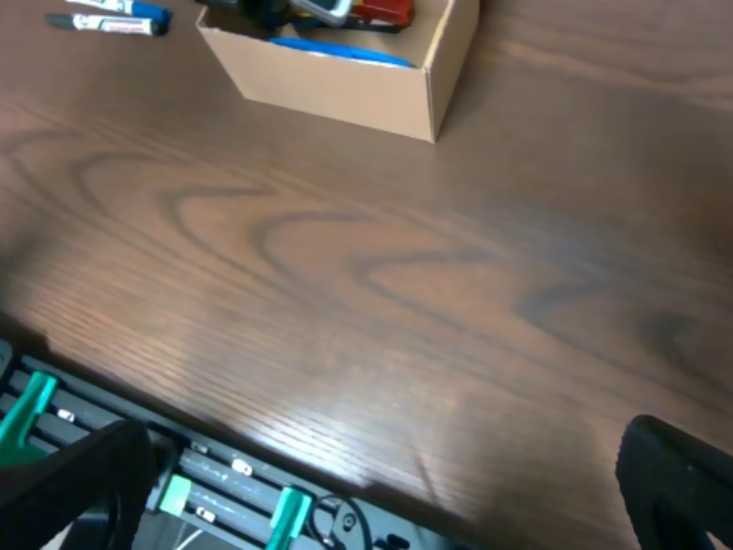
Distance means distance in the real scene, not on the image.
<question>distance between point (608,439) and point (530,347)?</question>
<answer>I'd say 0.082 m.</answer>
<question>Give me the depth of point (694,320).</question>
<answer>I'd estimate 0.357 m.</answer>
<question>Roughly how far is point (523,333) from point (55,446) in the actual scene?</question>
<answer>About 0.380 m, straight-line.</answer>
